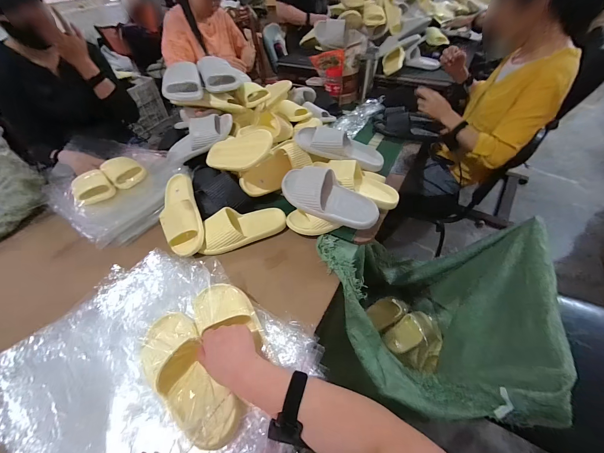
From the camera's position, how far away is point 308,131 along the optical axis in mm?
744

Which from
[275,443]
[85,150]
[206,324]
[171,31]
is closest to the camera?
[275,443]

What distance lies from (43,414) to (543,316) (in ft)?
2.915

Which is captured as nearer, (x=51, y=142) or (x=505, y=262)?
(x=505, y=262)

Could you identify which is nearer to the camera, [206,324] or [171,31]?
[206,324]

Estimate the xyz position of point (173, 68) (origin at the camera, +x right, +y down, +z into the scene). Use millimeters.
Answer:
(-396, -488, 784)

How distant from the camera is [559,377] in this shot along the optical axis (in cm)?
43.2

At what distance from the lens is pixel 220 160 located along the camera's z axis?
73.2 cm

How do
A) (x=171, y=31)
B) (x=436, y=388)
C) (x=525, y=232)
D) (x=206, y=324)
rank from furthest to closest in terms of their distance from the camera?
(x=171, y=31), (x=525, y=232), (x=436, y=388), (x=206, y=324)

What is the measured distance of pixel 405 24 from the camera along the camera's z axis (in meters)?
1.432

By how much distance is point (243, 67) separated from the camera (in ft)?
4.167

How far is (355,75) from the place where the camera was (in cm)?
127.9

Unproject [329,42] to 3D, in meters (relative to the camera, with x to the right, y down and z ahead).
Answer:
(0.147, -0.972, 1.347)

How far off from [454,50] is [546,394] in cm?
117.5

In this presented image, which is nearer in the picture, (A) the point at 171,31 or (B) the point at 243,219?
(B) the point at 243,219

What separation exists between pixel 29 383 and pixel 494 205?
8.573 feet

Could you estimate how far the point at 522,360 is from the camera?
511mm

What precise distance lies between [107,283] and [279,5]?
208.7cm

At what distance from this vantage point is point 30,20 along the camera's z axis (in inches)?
30.62

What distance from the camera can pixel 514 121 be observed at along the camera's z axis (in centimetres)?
82.5

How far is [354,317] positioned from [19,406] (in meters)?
0.602

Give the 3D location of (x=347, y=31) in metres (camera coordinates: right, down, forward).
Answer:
(0.250, -1.084, 1.413)

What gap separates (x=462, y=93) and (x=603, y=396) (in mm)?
1201
